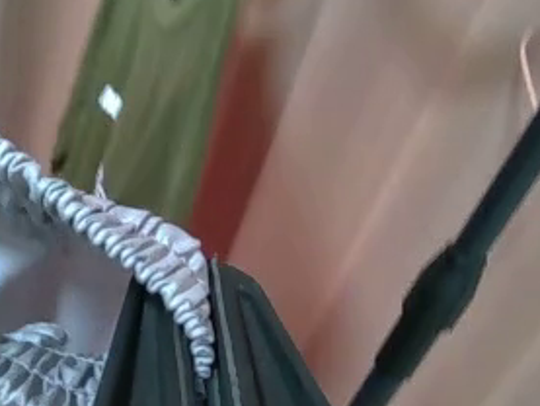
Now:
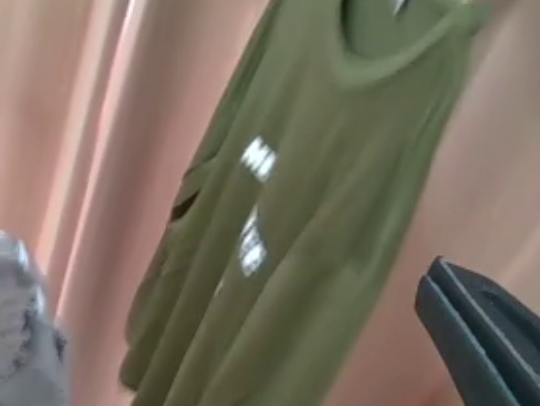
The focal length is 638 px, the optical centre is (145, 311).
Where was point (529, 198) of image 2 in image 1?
[386, 125]
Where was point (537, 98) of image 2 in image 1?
[384, 25]
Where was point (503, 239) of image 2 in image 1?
[367, 167]
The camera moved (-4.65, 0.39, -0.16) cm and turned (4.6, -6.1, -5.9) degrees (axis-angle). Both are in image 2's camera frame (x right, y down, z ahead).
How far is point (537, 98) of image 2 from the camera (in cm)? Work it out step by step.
Match in image 1: (384, 25)
Lens distortion: too large to triangulate
Estimated depth ~ 51.9 cm
